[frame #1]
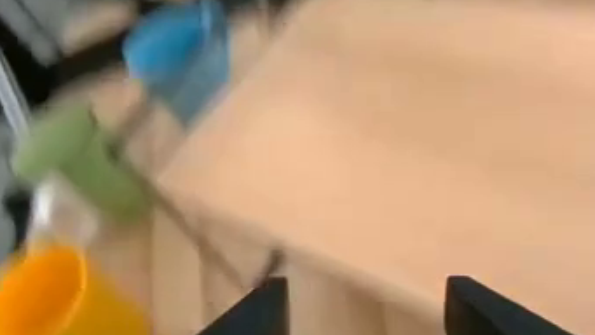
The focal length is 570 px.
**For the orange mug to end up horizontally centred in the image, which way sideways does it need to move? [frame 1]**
right

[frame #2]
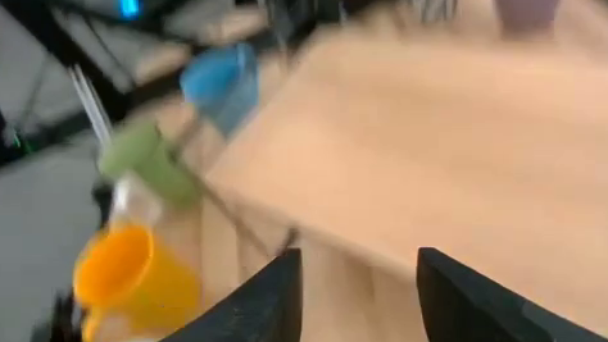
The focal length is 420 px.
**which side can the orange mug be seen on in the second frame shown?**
left

